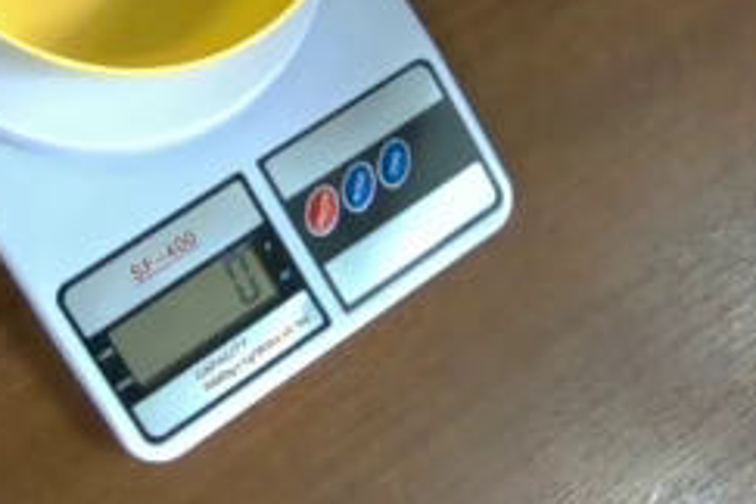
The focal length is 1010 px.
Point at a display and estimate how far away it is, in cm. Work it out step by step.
Pixel: (225, 290)
Opposite edges: (125, 359), (262, 267)
Size in the image = √((262 − 125)² + (359 − 267)²) = 165 px
Physical size ≈ 5.0 cm
Depth = focal length × physical size ÷ size in the image = 1010 × 5.0 ÷ 165 = 30.6 cm
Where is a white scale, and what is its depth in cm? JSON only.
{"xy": [225, 203], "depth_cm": 30.9}
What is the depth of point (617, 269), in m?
0.360
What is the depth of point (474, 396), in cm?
34.3
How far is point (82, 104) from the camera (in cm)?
28.2
